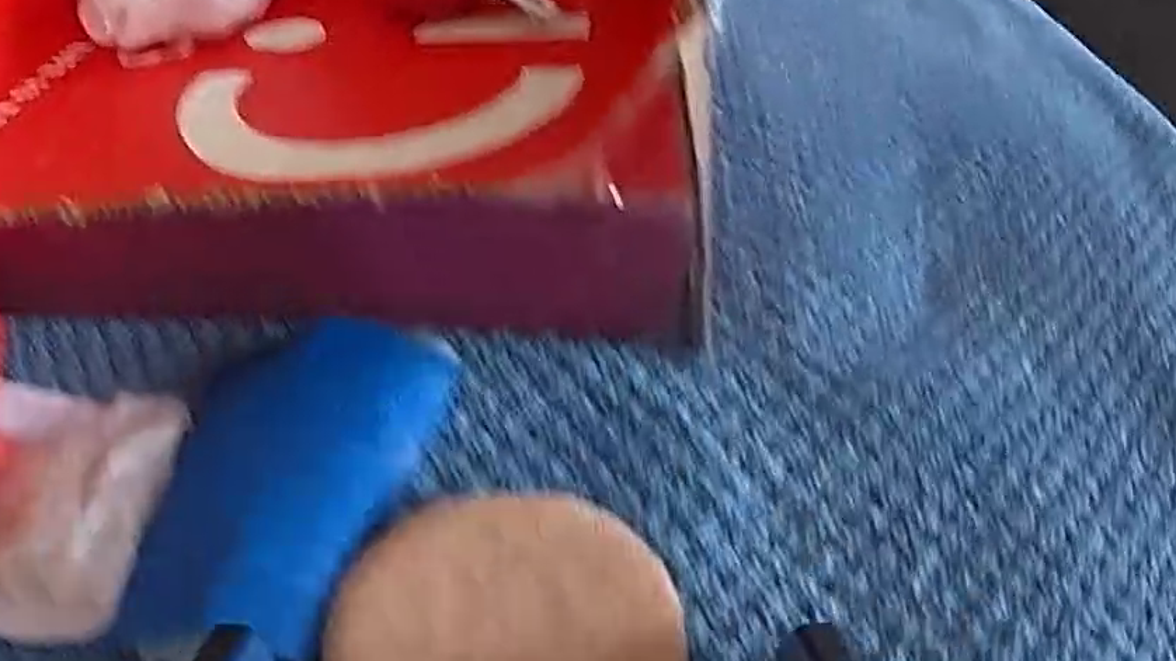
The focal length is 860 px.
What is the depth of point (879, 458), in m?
0.152
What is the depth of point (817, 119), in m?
0.245
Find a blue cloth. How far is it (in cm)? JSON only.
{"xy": [1012, 411], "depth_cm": 15.6}
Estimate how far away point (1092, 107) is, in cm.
26.0
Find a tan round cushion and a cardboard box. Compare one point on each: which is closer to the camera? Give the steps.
Tan round cushion: pixel (505, 653), depth ≈ 11.8 cm
Cardboard box: pixel (505, 184), depth ≈ 14.2 cm
Compare the depths: 11.8 < 14.2
Answer: tan round cushion
